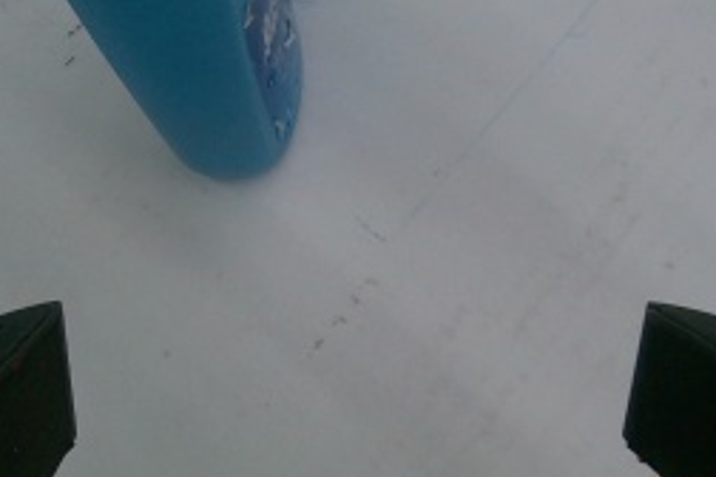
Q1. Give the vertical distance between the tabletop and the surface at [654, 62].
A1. about 0.0 cm

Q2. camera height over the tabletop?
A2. about 22.8 cm

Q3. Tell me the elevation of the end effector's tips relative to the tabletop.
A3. about 11.5 cm

